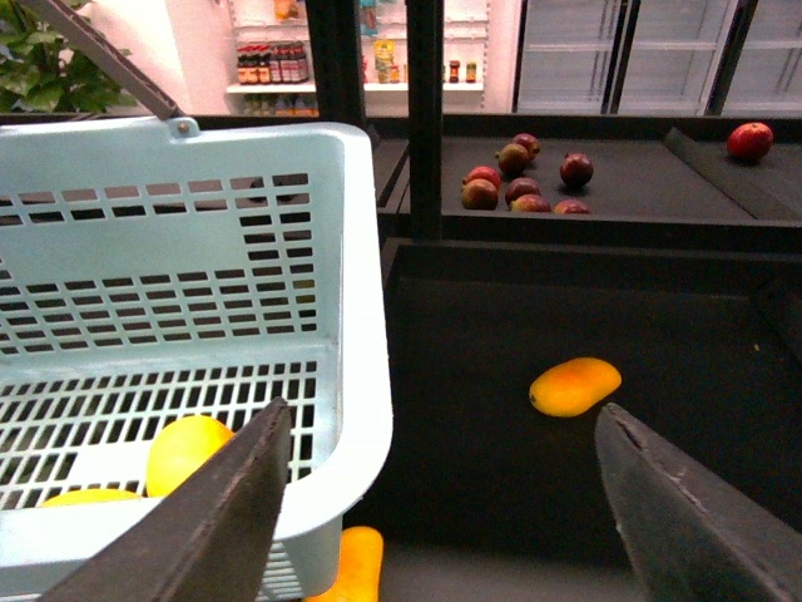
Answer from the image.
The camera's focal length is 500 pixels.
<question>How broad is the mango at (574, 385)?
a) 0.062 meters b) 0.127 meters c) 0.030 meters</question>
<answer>a</answer>
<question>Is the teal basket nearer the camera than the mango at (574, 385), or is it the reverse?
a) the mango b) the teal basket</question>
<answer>b</answer>
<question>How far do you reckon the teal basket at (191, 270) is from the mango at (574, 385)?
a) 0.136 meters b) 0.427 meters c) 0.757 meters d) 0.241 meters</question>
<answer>b</answer>
